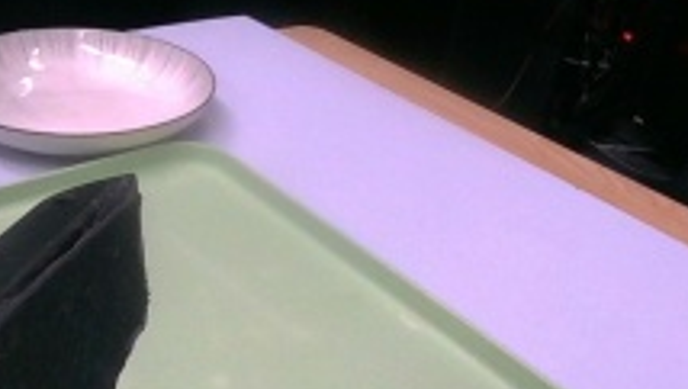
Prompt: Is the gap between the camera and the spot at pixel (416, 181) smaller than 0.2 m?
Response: nope

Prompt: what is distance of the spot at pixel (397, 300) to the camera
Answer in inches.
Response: 14.2 in

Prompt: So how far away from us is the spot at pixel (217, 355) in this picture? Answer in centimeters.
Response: 31.3 cm

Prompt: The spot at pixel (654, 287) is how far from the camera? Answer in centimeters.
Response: 41.0 cm

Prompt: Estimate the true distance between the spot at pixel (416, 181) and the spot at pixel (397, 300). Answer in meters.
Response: 0.138 m

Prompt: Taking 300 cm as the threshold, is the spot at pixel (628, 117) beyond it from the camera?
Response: nope

